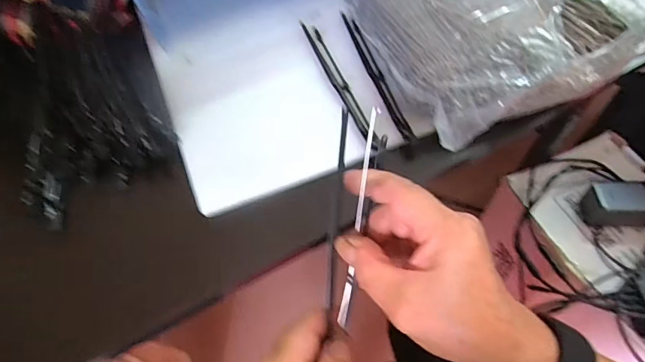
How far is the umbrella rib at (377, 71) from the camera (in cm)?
39.8
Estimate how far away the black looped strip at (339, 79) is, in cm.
40.2
